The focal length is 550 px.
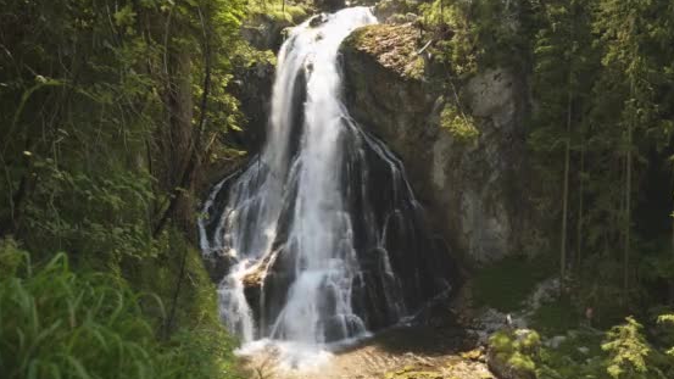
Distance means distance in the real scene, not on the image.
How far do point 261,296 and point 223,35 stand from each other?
35.7ft

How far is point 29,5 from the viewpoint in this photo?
319cm

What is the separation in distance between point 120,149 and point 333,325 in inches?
442

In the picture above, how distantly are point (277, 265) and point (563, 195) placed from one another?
864 cm

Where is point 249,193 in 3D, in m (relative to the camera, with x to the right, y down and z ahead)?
(-2.86, 0.12, 18.05)

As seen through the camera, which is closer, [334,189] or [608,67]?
[608,67]

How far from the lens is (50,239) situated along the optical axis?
335 centimetres

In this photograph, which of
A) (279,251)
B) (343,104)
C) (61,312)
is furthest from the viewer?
(343,104)

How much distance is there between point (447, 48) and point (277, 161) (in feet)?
22.7

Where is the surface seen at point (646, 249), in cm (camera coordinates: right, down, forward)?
(812, 157, 1434)

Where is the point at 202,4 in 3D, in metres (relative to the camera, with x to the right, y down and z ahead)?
(-0.97, -1.34, 4.00)

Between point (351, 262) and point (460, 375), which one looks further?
point (351, 262)

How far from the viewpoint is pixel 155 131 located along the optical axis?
5.07 m

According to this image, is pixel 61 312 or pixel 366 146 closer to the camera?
pixel 61 312

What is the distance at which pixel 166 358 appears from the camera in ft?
7.85

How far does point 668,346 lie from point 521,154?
288 inches

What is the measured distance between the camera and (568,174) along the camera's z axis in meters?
15.8

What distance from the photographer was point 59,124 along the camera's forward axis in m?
3.23

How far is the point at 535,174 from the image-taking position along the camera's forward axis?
17.0 metres

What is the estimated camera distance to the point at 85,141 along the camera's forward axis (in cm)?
343

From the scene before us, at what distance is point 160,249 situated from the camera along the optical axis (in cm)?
497

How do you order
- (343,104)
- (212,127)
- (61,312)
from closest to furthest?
(61,312), (212,127), (343,104)

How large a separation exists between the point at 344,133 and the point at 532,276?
24.7 ft
